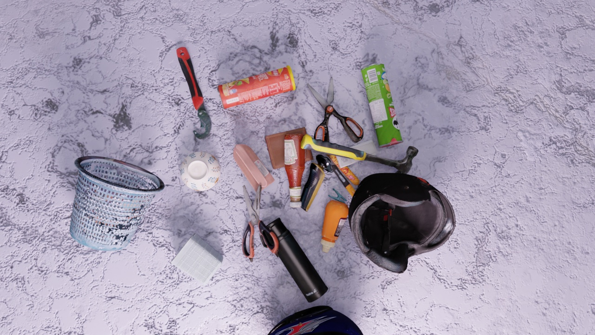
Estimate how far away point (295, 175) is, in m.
1.160
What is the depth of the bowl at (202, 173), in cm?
119.5
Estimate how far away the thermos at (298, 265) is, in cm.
120.2
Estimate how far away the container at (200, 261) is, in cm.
117.0
